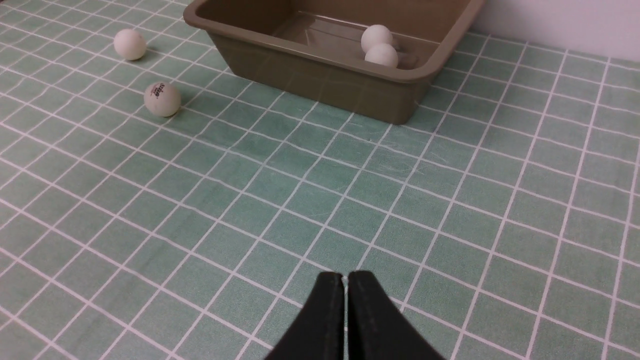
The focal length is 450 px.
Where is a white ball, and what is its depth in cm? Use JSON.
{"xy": [130, 44], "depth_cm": 63.0}
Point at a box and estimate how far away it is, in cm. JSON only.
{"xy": [303, 69], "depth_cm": 50.1}
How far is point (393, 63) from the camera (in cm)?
53.9
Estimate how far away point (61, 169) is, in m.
0.518
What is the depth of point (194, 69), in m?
0.624
